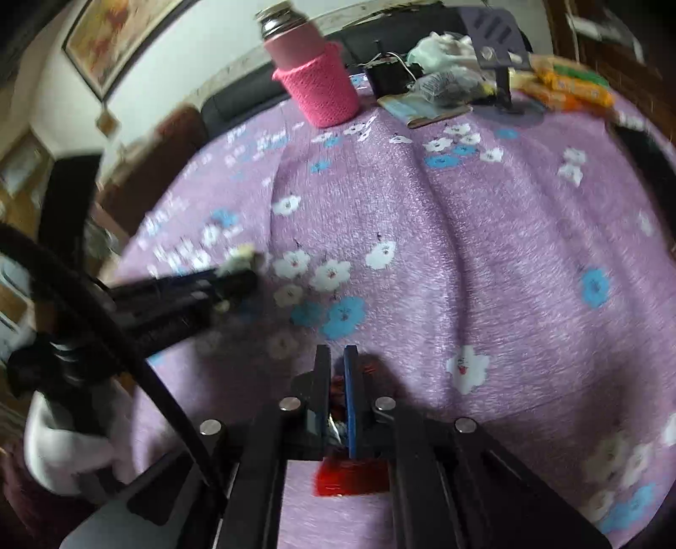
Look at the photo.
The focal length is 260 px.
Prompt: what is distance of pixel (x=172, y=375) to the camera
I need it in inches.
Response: The camera is 7.0in from pixel (x=172, y=375).

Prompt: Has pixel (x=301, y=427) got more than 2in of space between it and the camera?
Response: yes

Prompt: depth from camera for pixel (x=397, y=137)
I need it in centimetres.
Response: The camera is 20.2cm from pixel (x=397, y=137).

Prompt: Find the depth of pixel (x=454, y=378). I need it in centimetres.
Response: Estimated at 10.3cm.

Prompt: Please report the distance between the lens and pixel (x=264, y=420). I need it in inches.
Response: Roughly 2.8in from the viewpoint.

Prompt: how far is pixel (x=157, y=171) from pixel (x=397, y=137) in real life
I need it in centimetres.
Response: Around 143.9cm.

